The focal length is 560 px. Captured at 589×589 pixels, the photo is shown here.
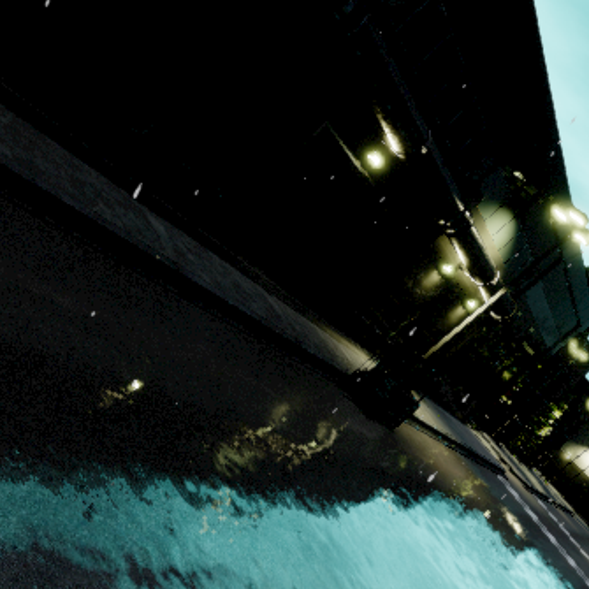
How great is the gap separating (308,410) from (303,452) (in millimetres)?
2154

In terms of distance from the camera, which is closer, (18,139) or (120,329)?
(120,329)

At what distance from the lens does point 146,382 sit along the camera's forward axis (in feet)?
22.7

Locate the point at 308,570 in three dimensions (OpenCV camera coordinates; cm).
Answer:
(14, 326, 695)

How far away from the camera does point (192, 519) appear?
569 cm

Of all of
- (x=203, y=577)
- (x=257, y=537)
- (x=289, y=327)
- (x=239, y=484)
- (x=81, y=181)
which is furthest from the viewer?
(x=289, y=327)

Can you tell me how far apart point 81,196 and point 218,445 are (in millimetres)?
4672

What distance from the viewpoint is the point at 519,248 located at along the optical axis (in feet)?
87.7

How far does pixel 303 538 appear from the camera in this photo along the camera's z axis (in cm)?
744

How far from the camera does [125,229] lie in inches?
379

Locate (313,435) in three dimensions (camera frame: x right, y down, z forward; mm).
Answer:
(333, 2657, 10980)

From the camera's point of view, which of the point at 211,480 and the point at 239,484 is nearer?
the point at 211,480

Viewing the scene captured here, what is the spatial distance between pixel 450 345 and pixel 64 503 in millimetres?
27507

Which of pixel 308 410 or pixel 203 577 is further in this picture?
pixel 308 410

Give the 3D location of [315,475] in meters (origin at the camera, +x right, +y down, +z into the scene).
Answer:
(0.31, 2.94, 9.47)

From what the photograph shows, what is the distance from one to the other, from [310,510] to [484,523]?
13219 mm

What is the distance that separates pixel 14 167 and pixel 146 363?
328 cm

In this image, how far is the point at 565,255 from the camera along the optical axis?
94.8 ft

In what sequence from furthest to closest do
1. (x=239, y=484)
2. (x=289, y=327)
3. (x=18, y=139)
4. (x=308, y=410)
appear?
(x=289, y=327)
(x=308, y=410)
(x=18, y=139)
(x=239, y=484)

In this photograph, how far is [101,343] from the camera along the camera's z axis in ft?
21.8

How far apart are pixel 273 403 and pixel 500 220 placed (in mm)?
17077

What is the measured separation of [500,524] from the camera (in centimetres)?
2176

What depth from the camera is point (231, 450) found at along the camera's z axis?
7.51m
